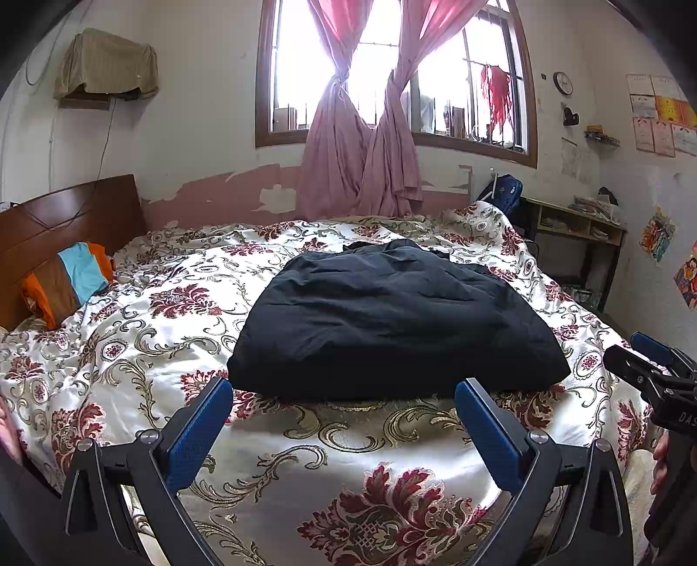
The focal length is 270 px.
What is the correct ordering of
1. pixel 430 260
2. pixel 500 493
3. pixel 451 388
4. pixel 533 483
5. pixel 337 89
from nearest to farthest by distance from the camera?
pixel 533 483 → pixel 500 493 → pixel 451 388 → pixel 430 260 → pixel 337 89

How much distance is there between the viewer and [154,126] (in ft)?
3.585

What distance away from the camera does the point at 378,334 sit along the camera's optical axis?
318 millimetres

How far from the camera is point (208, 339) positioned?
0.449 m

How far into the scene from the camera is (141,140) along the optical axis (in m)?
1.116

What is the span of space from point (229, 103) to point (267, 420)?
64.52 inches

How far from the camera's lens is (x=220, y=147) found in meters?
1.249

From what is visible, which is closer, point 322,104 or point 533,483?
point 533,483

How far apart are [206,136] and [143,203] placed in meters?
0.632

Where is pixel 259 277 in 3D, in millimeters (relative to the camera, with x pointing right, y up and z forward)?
(-241, 74, 732)

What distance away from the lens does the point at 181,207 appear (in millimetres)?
1385

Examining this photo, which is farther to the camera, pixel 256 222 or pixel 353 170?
pixel 256 222

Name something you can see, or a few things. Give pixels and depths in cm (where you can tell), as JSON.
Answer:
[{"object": "desk", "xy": [575, 231]}, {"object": "wooden headboard", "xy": [65, 218]}, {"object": "white floral bedspread", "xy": [349, 470], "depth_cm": 23.5}, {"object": "large black garment", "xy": [392, 321], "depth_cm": 32.6}]

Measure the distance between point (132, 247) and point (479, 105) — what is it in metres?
2.248

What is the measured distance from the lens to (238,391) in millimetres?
361

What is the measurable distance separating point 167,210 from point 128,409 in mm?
1565

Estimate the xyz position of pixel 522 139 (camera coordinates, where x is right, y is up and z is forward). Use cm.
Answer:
(119.7, 110.6, 125.5)

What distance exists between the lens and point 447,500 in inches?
7.72
